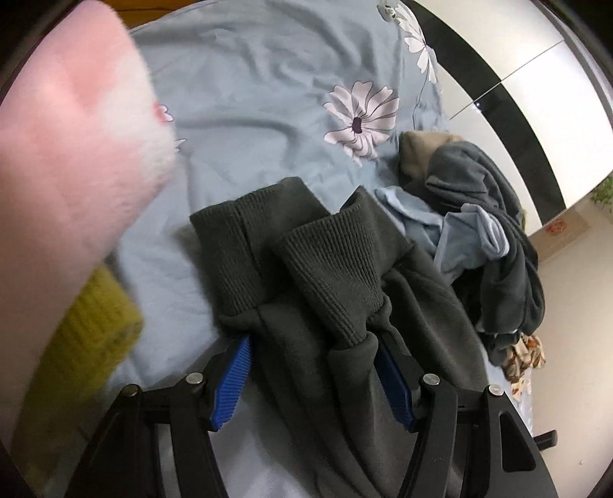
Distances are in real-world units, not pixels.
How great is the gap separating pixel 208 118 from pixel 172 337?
0.162 meters

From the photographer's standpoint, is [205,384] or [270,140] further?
[270,140]

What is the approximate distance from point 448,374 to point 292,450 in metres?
0.094

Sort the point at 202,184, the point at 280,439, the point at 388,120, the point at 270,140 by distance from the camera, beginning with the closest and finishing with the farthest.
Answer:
1. the point at 280,439
2. the point at 202,184
3. the point at 270,140
4. the point at 388,120

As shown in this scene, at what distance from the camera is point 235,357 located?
0.086 meters

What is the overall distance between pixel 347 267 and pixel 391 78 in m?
0.318

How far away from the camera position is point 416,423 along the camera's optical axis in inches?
2.28

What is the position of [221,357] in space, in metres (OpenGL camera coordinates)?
(-0.035, -0.037, -0.085)

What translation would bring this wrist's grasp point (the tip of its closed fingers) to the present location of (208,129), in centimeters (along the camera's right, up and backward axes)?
(-7.8, 13.9, -1.7)

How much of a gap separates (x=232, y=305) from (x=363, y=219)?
0.068 metres

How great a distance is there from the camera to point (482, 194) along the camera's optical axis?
0.257m

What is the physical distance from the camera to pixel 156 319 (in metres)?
0.089

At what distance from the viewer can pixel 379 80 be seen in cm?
23.6

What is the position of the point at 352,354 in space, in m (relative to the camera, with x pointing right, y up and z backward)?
(0.016, -0.035, -0.085)

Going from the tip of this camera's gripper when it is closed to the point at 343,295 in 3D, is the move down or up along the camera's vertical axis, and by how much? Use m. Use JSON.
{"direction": "up", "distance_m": 0.023}

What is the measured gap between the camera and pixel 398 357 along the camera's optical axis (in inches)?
3.32

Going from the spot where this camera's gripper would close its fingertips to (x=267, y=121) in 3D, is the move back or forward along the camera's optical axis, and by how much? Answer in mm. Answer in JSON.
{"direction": "forward", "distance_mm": 42}

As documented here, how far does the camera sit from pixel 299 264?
91 mm

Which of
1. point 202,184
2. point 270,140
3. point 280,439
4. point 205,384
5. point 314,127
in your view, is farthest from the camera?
point 314,127

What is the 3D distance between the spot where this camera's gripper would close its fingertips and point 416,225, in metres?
0.216

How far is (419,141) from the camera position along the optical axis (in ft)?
1.094

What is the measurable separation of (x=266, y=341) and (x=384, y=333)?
53 millimetres

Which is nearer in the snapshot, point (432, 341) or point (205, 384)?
point (205, 384)

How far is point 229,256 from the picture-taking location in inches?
3.94

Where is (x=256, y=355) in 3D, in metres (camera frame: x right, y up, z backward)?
(-0.026, -0.044, -0.106)

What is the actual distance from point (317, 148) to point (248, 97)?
8.3 centimetres
